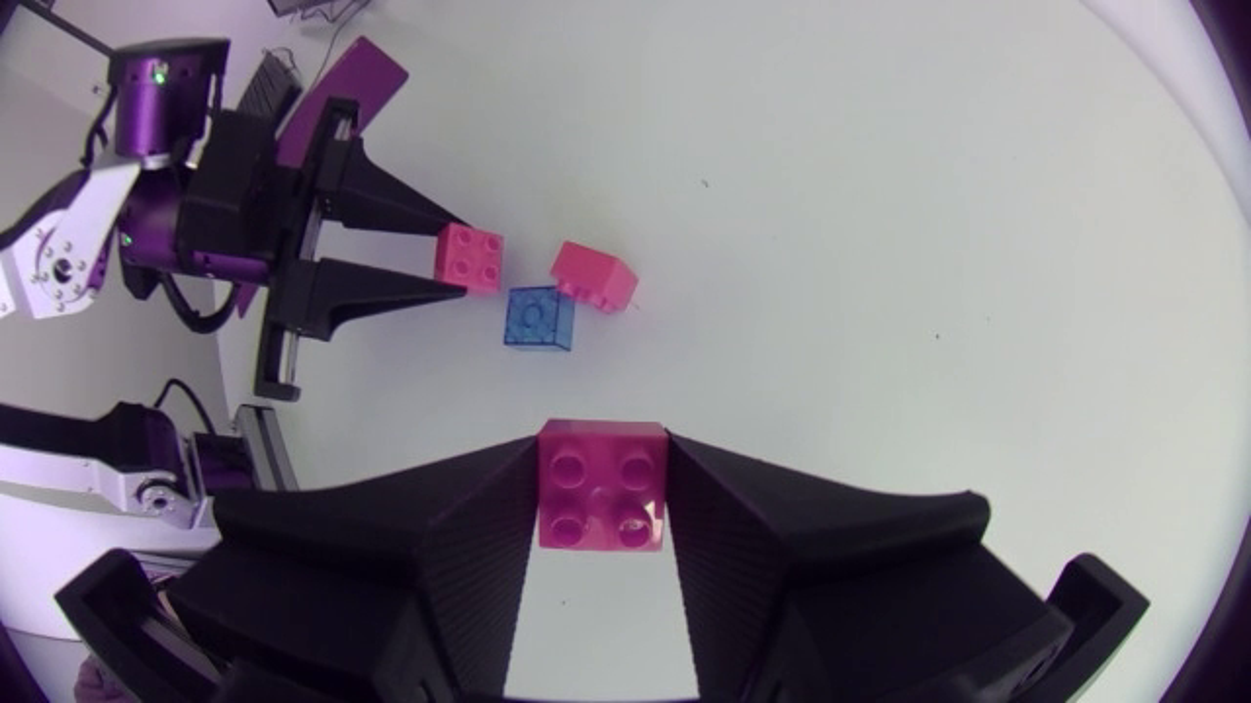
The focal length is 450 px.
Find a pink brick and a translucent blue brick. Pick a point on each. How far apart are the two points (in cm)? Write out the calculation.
Pink brick: pixel (601, 457), depth ~ 10.2 cm
Translucent blue brick: pixel (540, 309), depth ~ 22.7 cm
Difference in the image plane ~ 5.2 cm
Depth difference = 22.7 - 10.2 = 12.5 cm
Straight-line distance = sqrt(difference in the image plane**2 + depth difference**2) = sqrt(5.2**2 + 12.5**2) = 13.5 cm
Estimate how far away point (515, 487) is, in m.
0.084
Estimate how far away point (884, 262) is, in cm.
18.8
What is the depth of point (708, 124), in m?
0.238
